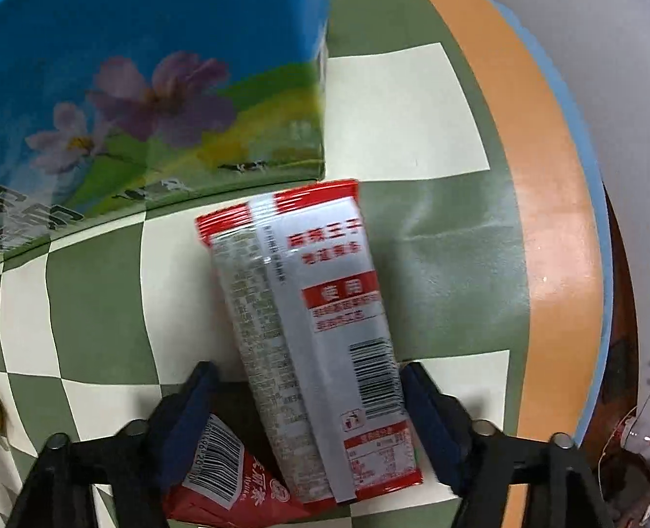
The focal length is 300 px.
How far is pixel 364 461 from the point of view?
92 millimetres

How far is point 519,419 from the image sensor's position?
0.101 m

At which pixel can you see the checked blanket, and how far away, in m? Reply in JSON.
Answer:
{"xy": [409, 103], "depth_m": 0.115}

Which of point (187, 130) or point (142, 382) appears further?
point (142, 382)

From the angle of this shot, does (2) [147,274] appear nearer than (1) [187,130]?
No

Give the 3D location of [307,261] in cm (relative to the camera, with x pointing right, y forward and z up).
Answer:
(-0.5, 9.2, 0.1)

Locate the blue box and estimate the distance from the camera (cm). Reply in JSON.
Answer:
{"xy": [126, 83], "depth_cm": 5.1}

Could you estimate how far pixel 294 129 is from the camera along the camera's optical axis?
0.289 feet

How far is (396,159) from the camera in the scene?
11.3cm

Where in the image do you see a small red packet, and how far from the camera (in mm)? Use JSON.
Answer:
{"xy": [233, 488], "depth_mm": 76}

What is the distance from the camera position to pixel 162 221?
0.384 feet

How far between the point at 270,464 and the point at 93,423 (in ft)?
0.337

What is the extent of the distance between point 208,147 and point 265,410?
9.0cm

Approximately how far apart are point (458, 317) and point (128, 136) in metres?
0.129

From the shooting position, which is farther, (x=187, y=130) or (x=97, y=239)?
(x=97, y=239)

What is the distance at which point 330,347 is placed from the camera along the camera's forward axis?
9.2cm

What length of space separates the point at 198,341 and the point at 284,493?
6.9 cm

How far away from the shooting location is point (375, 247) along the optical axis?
10.9 cm

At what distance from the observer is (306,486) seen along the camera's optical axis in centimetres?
9.0

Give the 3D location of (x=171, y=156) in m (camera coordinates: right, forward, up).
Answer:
(-0.051, 0.088, 0.038)
